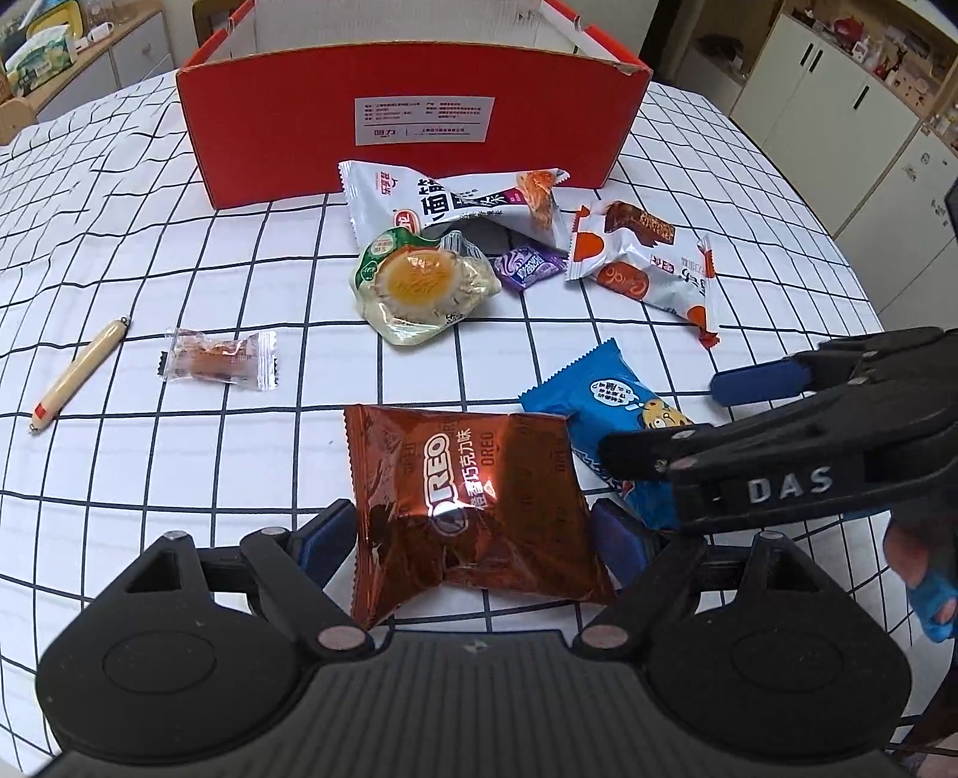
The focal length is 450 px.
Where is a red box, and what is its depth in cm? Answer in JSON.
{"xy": [274, 119], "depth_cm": 19.7}
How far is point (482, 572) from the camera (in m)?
0.134
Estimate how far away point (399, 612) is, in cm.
16.1
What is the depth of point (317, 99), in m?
0.193
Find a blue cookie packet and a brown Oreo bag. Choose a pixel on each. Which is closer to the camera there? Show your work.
Blue cookie packet: pixel (600, 398), depth ≈ 18.9 cm
Brown Oreo bag: pixel (460, 498), depth ≈ 12.8 cm
Comparison: 12.8 < 18.9
Answer: brown Oreo bag
